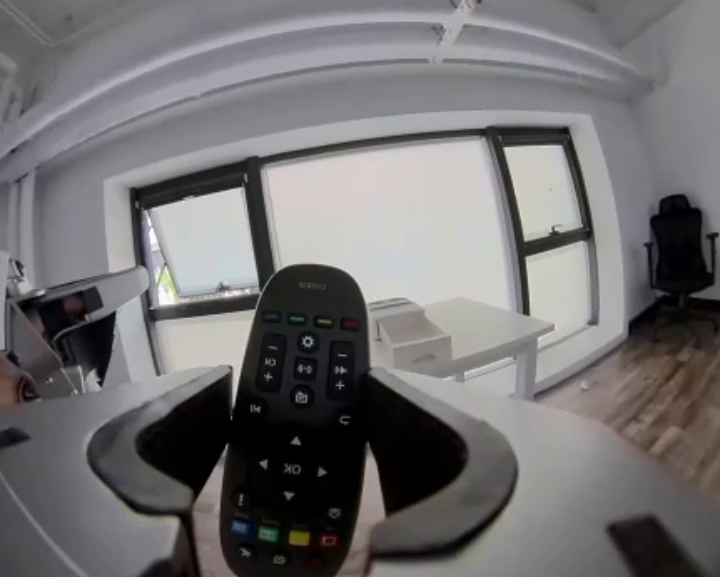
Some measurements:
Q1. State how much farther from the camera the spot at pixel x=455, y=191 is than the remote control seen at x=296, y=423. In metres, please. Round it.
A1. 1.52 m

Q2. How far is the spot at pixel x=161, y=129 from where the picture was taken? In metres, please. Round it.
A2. 0.95 m

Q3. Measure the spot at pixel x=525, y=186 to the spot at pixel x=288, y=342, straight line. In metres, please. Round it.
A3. 2.13 m

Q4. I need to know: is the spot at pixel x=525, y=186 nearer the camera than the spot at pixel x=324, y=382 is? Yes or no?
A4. No

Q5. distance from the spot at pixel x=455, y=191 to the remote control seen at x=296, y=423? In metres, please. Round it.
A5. 1.80 m

